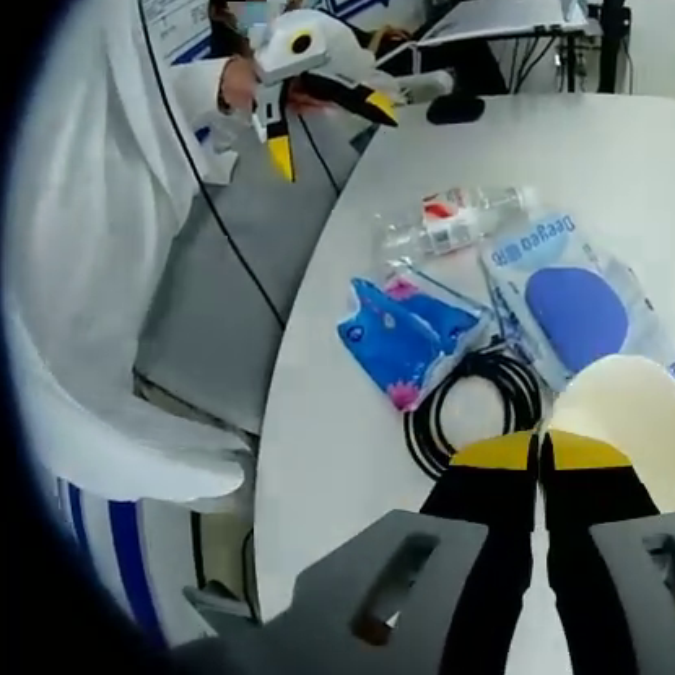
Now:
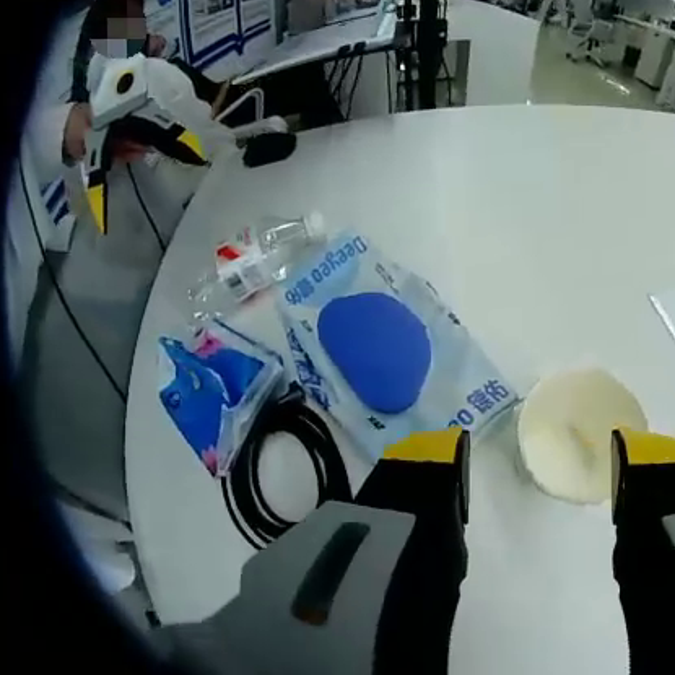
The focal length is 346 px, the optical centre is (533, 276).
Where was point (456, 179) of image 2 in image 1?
[647, 172]
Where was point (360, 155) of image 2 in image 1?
[552, 131]
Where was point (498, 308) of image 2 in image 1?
out of view
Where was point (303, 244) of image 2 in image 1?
[510, 212]
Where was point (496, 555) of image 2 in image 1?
hidden
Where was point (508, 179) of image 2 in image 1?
out of view
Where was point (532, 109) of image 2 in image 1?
out of view
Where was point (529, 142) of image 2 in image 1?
out of view
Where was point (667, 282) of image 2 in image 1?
out of view
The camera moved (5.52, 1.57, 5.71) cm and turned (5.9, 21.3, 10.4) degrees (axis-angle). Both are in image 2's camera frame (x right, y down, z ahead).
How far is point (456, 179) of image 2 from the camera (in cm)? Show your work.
Match in image 1: (647, 172)
Lens distortion: too large to triangulate
Depth by eye ~ 40.2 cm
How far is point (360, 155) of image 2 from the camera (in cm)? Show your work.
Match in image 1: (552, 131)
Lens distortion: too large to triangulate
Depth by eye ~ 42.0 cm
